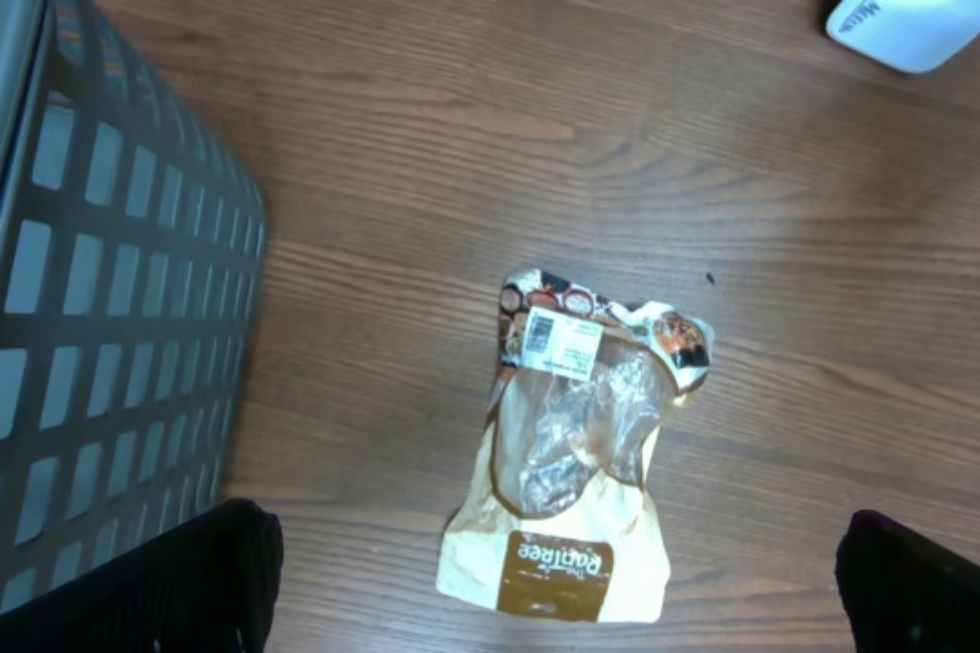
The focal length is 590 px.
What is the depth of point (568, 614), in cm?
38.0
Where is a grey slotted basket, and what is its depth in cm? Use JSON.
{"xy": [118, 211], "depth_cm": 20.5}
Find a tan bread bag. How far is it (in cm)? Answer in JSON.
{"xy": [554, 546], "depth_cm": 37.4}
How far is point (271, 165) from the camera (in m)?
0.39
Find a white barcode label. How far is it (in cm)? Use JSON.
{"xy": [561, 338], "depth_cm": 37.8}
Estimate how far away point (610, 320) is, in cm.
39.7
